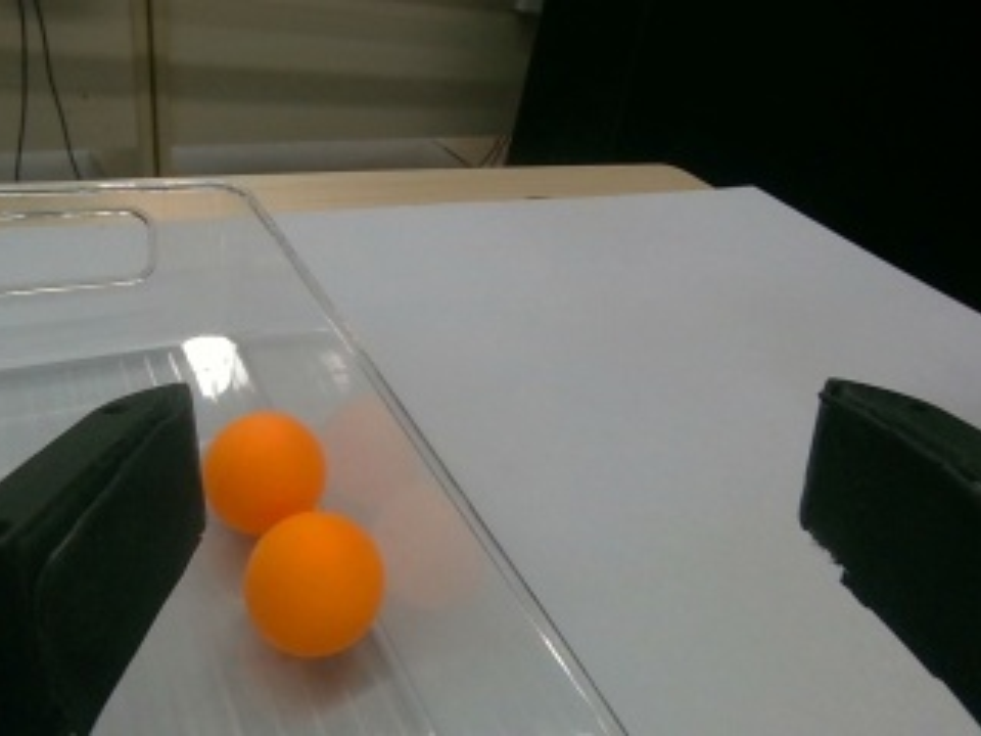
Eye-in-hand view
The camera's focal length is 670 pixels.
For the orange ball @ column 314, row 571, the width is 3.8 centimeters.
Along the camera's viewing axis, the orange ball @ column 314, row 571 is 18.3 centimeters out.
